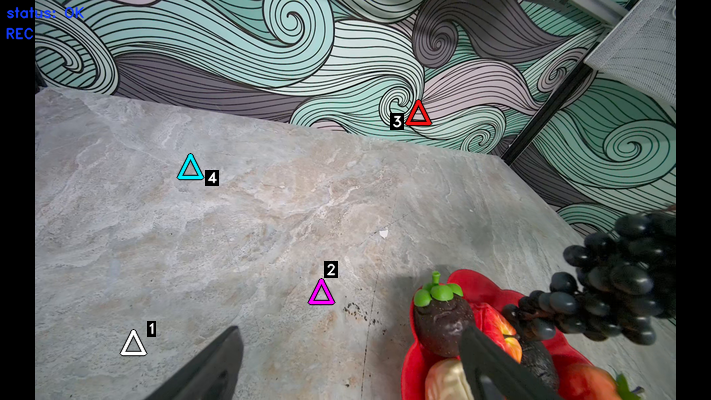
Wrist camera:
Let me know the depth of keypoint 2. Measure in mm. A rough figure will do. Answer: 286 millimeters.
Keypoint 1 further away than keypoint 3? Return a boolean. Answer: false
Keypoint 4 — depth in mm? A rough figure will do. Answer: It's about 363 millimeters away.
